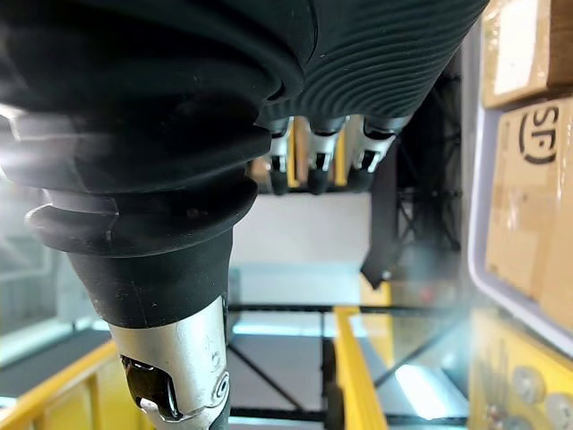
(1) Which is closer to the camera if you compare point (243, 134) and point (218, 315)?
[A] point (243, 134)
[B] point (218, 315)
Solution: [A] point (243, 134)
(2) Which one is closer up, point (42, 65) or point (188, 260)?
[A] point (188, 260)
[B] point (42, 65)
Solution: [B] point (42, 65)
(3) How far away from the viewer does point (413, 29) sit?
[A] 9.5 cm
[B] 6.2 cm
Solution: [B] 6.2 cm
